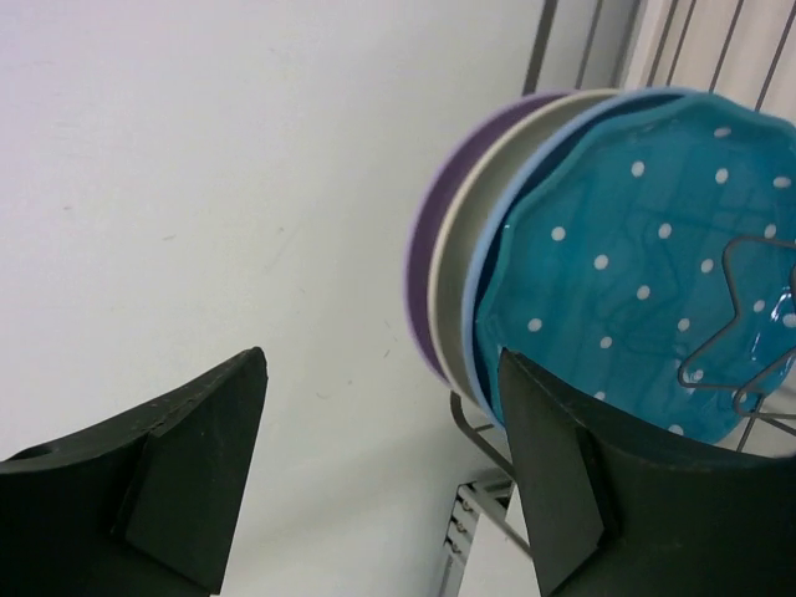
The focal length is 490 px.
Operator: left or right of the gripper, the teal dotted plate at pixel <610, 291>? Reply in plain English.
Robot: To line up with the teal dotted plate at pixel <610, 291>, the gripper must shift right.
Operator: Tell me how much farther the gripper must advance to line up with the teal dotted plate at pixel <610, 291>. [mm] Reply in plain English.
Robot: Along the tool axis, the teal dotted plate at pixel <610, 291> sits beyond the tool tip by 78mm.
